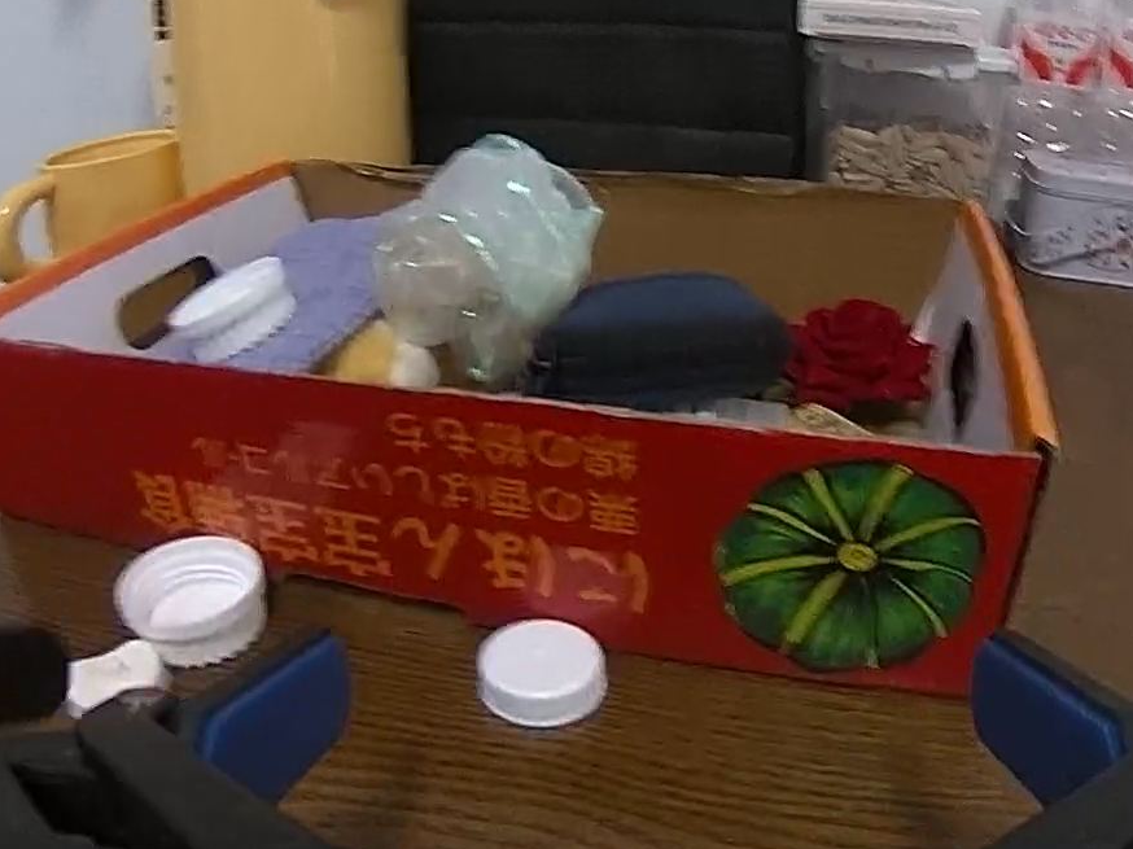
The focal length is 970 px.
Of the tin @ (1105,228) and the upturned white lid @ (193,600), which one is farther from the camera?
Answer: the tin
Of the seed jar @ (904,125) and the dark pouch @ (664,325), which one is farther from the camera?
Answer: the seed jar
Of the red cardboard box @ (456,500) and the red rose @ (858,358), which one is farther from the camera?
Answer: the red rose
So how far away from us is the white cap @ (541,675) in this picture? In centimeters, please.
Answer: around 21.4 centimeters
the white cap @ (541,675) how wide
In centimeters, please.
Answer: around 3.0 centimeters
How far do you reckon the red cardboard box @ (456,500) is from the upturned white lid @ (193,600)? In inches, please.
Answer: around 3.0 inches
